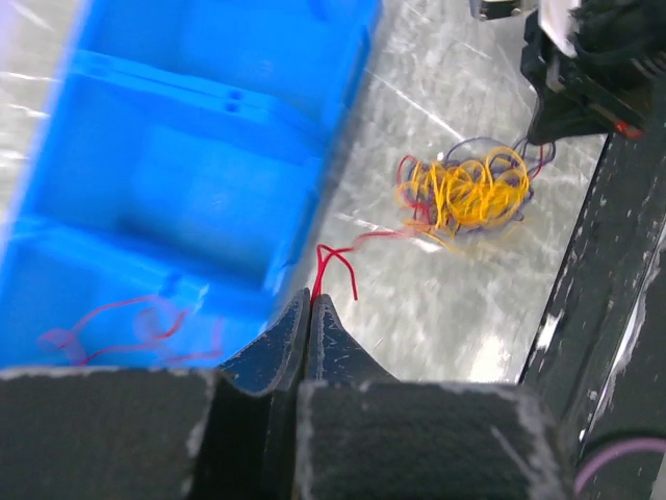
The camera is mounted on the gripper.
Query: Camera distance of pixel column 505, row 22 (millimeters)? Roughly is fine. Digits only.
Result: 388
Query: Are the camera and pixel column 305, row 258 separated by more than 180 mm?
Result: yep
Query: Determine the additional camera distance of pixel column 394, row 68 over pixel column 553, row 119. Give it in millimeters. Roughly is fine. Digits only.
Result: 84
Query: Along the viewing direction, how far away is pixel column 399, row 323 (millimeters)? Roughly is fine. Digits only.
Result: 389
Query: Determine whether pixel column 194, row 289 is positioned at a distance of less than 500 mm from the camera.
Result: yep
